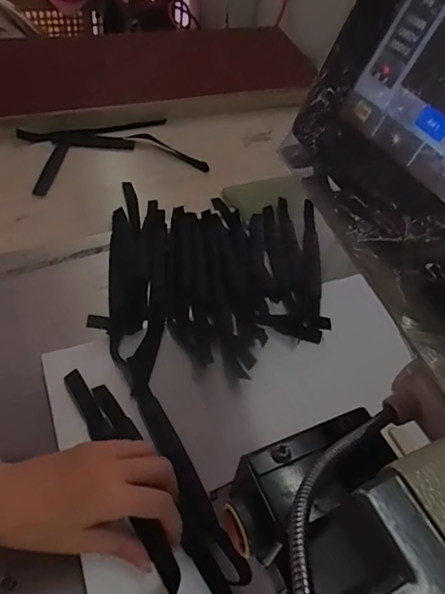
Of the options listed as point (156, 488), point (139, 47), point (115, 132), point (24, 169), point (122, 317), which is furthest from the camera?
point (139, 47)

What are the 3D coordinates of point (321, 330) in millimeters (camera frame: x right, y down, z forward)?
(99, 33, 468)

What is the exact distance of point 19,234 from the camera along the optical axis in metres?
0.537

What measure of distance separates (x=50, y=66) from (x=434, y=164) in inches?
36.70

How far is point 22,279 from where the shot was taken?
0.498 meters

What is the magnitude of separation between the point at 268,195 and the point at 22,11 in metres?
1.881

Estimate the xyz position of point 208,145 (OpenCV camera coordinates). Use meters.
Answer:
(-0.021, -0.227, 0.700)

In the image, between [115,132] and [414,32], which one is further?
[115,132]

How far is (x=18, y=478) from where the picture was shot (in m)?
0.301

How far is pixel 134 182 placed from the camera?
0.623 metres

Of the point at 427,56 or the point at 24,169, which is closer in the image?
the point at 427,56

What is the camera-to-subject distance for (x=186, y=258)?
519 mm

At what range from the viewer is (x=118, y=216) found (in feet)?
1.858

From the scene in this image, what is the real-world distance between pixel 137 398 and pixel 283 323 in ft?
0.517

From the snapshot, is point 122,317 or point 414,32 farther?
point 122,317

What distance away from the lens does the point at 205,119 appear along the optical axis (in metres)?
0.740

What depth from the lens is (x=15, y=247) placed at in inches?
20.58

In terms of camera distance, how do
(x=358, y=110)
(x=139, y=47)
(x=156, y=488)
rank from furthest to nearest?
1. (x=139, y=47)
2. (x=156, y=488)
3. (x=358, y=110)

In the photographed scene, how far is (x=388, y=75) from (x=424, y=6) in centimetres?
2.9

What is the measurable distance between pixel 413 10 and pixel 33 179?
1.676 ft

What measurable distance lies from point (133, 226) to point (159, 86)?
0.611 metres

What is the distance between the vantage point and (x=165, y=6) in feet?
7.127

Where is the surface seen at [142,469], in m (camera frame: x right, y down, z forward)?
(-0.054, 0.116, 0.316)
